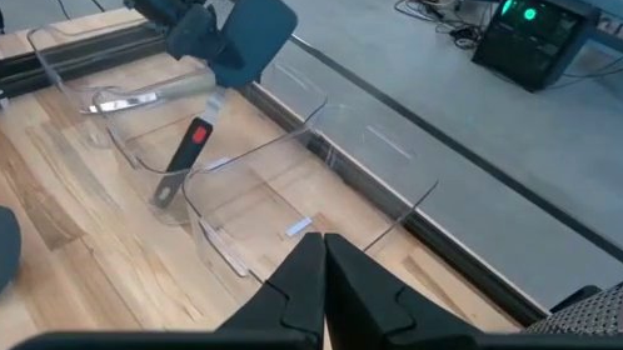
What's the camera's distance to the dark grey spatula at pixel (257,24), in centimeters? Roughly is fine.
About 40 cm.

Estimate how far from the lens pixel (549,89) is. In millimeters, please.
About 2701 mm.

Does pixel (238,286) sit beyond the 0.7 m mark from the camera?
No.

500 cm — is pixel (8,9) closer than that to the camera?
Yes.

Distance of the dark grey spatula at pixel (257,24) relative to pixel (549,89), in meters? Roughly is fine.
About 2.81 m.

